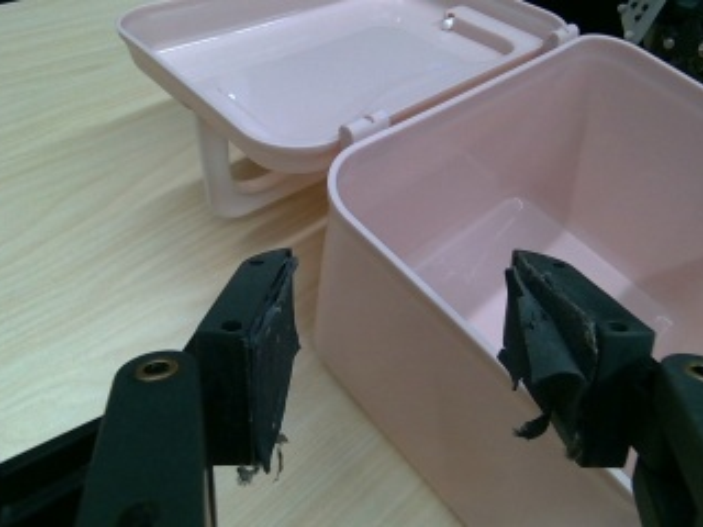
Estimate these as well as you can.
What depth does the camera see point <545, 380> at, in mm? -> 78 millimeters
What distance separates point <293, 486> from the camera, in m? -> 0.224 meters
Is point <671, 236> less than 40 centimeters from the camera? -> Yes
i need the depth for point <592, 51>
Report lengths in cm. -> 26.4 centimeters
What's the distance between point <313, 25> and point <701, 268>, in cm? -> 28.5 centimeters
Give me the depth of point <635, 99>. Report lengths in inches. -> 10.5 inches
